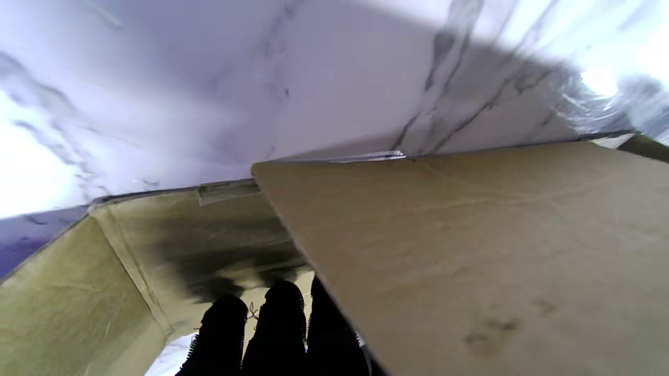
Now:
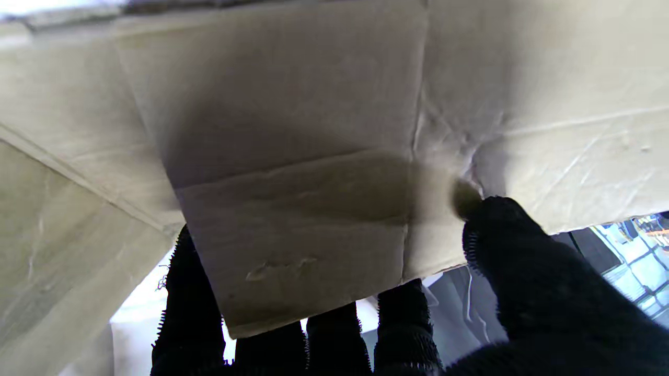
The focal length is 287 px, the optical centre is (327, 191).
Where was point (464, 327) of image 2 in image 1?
out of view
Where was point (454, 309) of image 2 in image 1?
out of view
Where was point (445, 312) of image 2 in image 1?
out of view
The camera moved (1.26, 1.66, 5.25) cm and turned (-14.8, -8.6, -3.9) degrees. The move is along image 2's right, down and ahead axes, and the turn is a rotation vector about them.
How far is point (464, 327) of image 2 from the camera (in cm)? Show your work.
In image 1: out of view, so can't triangulate
Estimated depth ≈ 92.8 cm
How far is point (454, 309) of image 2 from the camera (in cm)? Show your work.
In image 1: out of view, so can't triangulate
Estimated depth ≈ 94.4 cm
